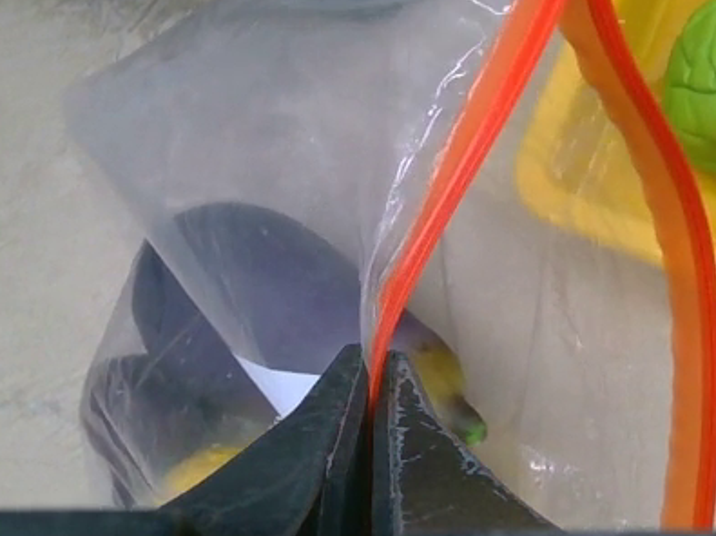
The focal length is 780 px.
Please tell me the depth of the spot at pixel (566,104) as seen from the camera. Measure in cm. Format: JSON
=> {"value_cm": 25.3}
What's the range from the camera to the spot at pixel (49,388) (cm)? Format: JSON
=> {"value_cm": 37.6}
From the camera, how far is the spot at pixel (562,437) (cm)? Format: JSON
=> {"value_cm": 29.9}
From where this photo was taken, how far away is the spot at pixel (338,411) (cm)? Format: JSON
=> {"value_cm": 10.9}
